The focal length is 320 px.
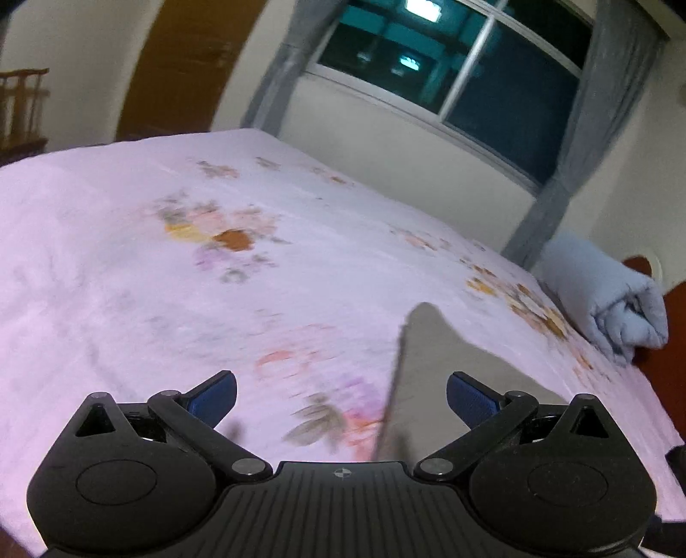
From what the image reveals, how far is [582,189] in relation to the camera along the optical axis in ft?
5.23

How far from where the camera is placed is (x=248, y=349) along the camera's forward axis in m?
0.29

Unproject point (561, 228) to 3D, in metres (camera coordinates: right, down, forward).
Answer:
(1.438, -0.456, 1.718)

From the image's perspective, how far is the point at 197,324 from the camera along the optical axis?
0.931ft

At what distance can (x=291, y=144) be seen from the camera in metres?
1.71

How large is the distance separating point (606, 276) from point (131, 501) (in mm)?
1304

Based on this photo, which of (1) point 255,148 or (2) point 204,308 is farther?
(1) point 255,148

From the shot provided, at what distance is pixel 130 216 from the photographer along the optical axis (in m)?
0.37

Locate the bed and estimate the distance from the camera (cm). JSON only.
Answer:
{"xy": [129, 258], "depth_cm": 30.5}

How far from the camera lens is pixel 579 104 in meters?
1.29

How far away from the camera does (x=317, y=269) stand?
0.49 m

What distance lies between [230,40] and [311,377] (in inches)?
83.26

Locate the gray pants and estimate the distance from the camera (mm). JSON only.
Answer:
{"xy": [433, 369], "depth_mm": 381}

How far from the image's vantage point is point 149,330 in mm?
245

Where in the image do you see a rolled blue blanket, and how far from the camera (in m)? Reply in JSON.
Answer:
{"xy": [609, 301], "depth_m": 0.856}

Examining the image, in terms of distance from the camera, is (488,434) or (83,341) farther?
(83,341)

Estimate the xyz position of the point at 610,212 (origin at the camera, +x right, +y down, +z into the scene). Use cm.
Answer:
(176.2, -56.5, 150.7)

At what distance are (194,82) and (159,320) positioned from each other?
80.81 inches

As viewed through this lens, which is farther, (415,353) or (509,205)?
(509,205)

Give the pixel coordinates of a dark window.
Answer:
(450,69)

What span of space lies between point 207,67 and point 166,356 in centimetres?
208.6
